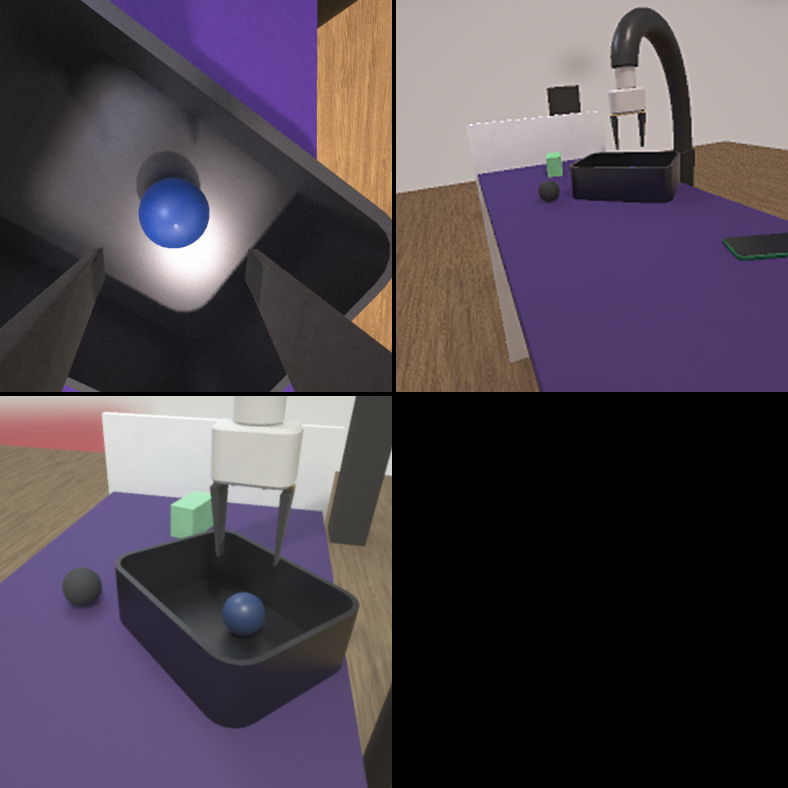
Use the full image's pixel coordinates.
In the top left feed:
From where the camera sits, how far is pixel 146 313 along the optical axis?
0.787 feet

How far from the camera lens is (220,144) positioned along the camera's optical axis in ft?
0.681

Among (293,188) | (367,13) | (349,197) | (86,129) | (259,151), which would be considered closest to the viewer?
(349,197)

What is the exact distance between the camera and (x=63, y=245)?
210mm

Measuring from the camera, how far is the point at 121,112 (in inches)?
7.46

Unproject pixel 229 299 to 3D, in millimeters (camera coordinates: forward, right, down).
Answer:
(249, 34, 108)

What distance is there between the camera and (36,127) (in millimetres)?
182

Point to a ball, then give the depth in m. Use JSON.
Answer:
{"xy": [174, 213], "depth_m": 0.159}

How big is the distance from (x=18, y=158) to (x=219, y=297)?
0.761 feet

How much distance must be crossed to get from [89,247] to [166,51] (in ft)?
0.594

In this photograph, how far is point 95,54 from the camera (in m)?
0.176

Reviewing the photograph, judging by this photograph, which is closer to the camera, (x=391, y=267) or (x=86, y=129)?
(x=391, y=267)

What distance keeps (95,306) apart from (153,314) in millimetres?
62

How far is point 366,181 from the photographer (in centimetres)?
126.4

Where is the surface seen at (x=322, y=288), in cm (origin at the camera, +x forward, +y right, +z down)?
(18.5, 9.2, 6.9)

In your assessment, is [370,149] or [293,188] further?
[370,149]

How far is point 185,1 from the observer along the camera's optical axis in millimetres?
180

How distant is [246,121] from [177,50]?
0.362ft

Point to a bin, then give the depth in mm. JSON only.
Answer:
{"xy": [75, 179], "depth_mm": 197}
